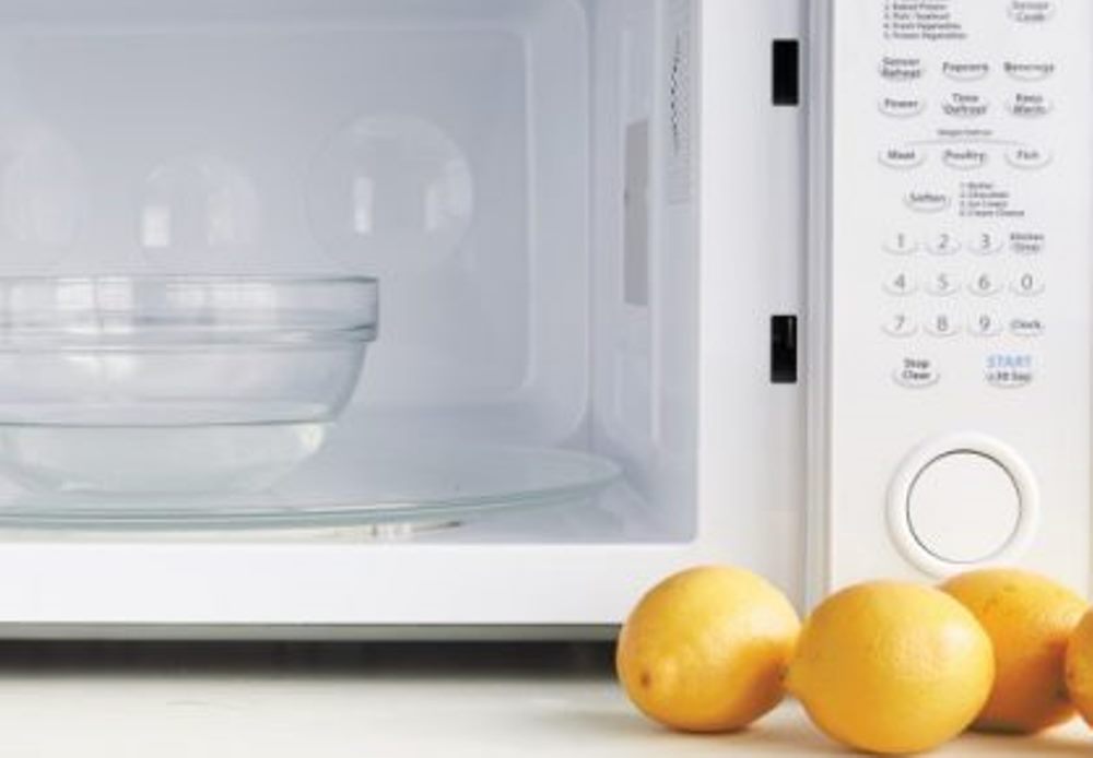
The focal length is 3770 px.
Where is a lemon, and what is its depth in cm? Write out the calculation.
Location: (707, 649)
Edge pixels: (624, 688), (792, 607)
Size in pixels = √((792 − 624)² + (688 − 607)²) = 187 px
Actual size ≈ 7.2 cm
Depth = focal length × actual size ÷ size in pixels = 3770 × 7.2 ÷ 187 = 145.2 cm
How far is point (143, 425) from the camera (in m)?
1.629
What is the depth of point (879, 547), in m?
1.540
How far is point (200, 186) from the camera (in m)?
1.886
